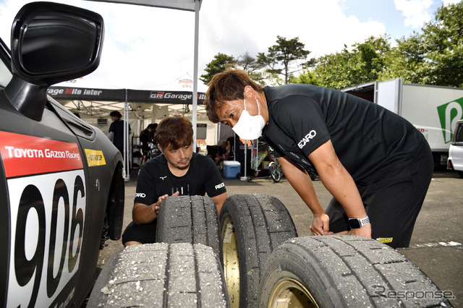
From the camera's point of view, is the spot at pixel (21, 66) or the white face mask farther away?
The white face mask
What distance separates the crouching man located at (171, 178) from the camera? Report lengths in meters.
Around 2.20 m
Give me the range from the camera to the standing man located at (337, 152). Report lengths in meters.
Around 1.58 m
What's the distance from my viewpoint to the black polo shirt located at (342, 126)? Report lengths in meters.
Around 1.54 m
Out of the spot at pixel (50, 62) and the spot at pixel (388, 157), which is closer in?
The spot at pixel (50, 62)
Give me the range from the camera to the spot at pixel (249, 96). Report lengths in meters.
Around 1.60 m
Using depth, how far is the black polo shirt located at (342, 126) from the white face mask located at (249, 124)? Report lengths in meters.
Around 0.33 m
